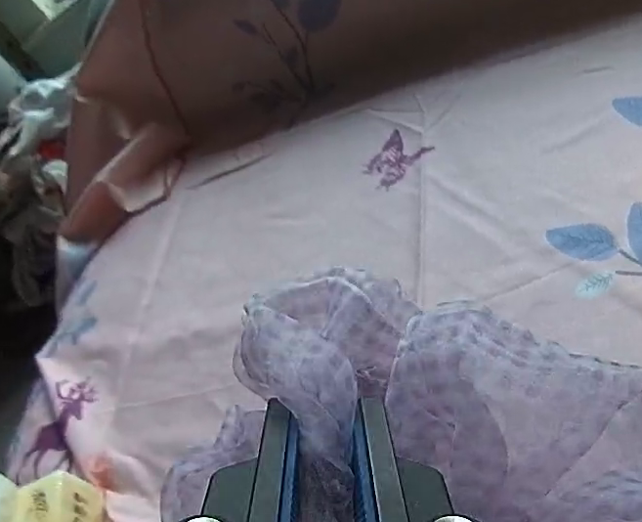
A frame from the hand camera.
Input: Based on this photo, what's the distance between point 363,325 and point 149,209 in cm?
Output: 52 cm
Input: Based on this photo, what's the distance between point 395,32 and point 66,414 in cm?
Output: 44 cm
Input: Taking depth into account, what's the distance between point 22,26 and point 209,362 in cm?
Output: 117 cm
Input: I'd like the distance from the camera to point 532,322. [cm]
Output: 31 cm
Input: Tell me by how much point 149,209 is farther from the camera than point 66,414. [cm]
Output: 15 cm
